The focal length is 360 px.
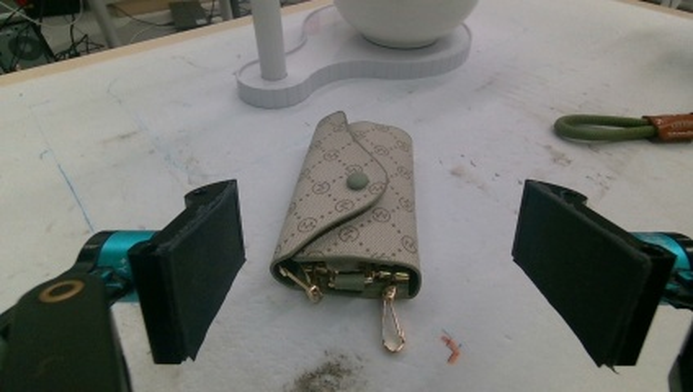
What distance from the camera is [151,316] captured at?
69 millimetres

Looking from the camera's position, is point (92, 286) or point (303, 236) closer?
point (92, 286)

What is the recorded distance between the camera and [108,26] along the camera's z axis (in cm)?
143.8

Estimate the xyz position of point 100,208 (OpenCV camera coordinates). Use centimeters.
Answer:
(-13.6, 0.7, 19.5)

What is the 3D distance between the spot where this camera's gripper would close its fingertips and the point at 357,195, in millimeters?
50

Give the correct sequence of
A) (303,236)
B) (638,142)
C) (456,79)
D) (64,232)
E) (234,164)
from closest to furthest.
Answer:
(303,236) < (64,232) < (234,164) < (638,142) < (456,79)

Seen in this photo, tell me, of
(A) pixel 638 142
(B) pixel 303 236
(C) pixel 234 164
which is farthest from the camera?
(A) pixel 638 142

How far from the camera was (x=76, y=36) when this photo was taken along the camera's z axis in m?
1.628

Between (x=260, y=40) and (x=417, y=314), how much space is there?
0.215 m

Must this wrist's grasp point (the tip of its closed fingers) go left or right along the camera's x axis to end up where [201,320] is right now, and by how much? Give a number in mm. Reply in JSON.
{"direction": "left", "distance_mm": 42}

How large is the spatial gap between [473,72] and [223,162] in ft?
0.775

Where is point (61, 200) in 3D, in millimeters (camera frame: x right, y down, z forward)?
(-160, 2, 198)

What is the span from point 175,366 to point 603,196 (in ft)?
0.799

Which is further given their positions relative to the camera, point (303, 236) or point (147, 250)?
point (303, 236)

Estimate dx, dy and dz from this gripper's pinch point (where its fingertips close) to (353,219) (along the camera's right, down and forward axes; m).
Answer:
(-0.006, 0.003, 0.045)

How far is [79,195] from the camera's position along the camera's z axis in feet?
0.658

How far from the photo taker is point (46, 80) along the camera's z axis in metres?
0.290

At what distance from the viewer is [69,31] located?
1.623 meters

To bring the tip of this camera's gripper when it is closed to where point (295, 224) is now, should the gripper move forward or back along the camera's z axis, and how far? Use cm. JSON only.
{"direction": "forward", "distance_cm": 4.2}

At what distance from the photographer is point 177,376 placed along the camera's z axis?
13.5cm

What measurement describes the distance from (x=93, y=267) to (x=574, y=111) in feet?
1.064

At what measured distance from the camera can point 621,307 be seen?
67 millimetres

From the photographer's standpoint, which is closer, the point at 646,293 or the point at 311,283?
the point at 646,293

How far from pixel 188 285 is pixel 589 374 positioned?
0.507ft

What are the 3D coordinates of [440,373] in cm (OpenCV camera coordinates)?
(3.7, 7.0, 13.9)

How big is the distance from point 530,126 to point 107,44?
1785 mm

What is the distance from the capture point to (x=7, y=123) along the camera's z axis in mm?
248
